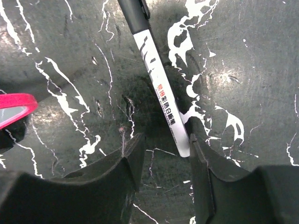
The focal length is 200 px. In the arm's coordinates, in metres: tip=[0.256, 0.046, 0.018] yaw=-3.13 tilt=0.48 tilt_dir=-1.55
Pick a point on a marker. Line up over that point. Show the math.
Marker: at (158, 74)
Spot straight below the gripper: (166, 132)
Gap right in the picture ≈ -0.004 m
Gap up in the picture ≈ 0.047 m
Picture right, in the arm's axes = (cos(yaw), sin(yaw)) = (cos(-3.13), sin(-3.13)) = (-1.000, -0.012)
Picture up, in the arm's axes = (-sin(yaw), cos(yaw)) = (0.012, -1.000)
Move = gap right * picture right + gap up * picture up = -0.004 * (-1.000, -0.012) + 0.047 * (0.012, -1.000) = (0.005, -0.047) m
Goal = tip + move = (0.256, 0.046) + (0.005, -0.047) = (0.261, -0.001) m
Distance to move = sqrt(0.005^2 + (-0.047)^2) = 0.047 m
Lined up before moving (within 0.02 m)? 0.047 >= 0.02, so no
